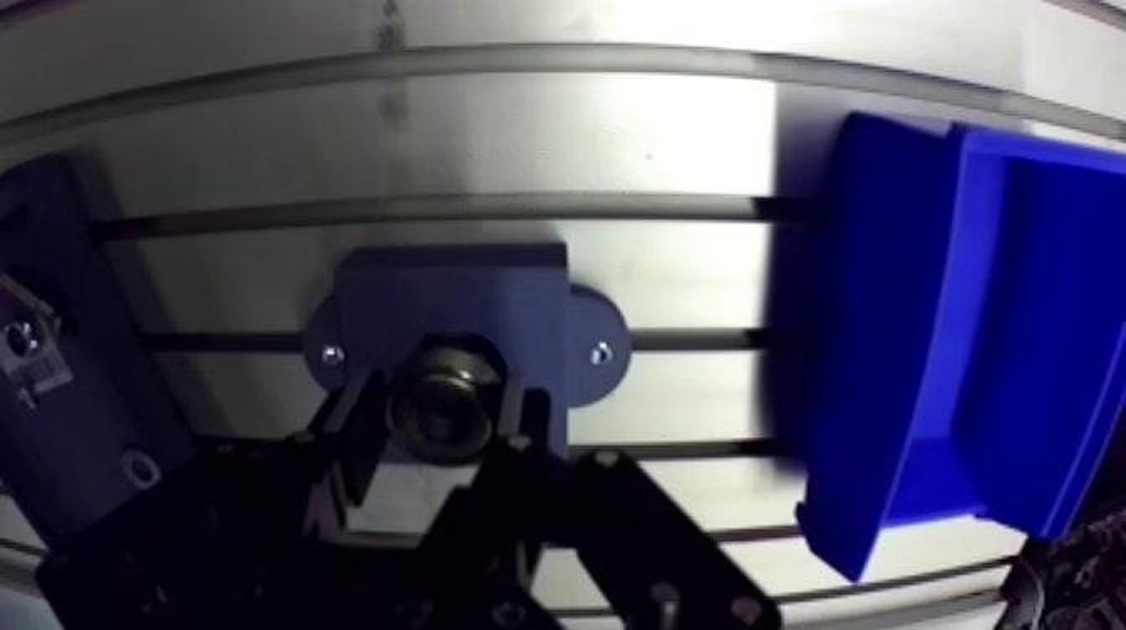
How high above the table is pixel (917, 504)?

3.1 cm

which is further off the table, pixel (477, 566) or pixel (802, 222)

Pixel (477, 566)

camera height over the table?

21.0 cm

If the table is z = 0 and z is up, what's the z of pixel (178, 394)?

0.0 cm

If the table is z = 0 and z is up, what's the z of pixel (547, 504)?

11.0 cm

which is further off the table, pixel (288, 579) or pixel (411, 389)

Pixel (288, 579)

